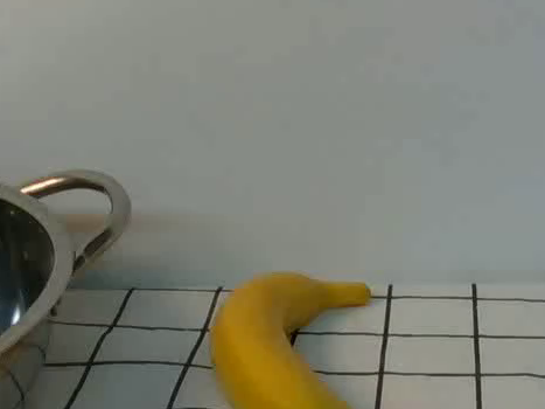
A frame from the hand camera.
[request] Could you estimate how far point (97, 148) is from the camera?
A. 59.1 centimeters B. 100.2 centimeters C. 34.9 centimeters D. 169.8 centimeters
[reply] A
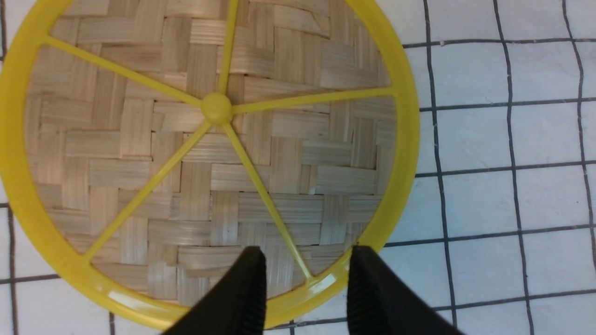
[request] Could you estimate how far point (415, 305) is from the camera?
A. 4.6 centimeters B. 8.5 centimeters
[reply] B
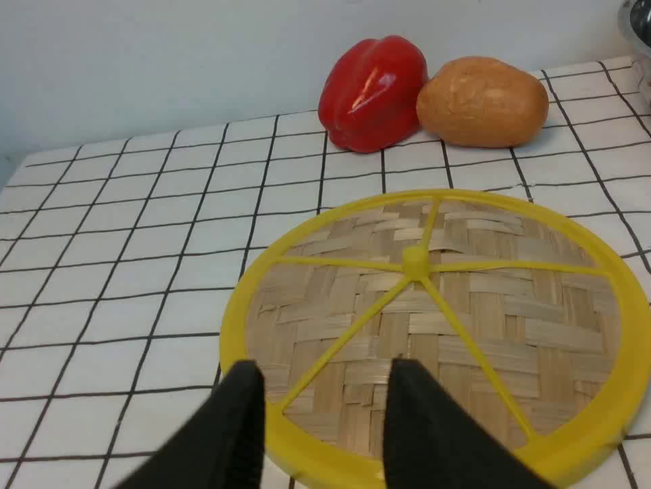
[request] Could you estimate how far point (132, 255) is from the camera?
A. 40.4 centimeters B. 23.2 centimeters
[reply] A
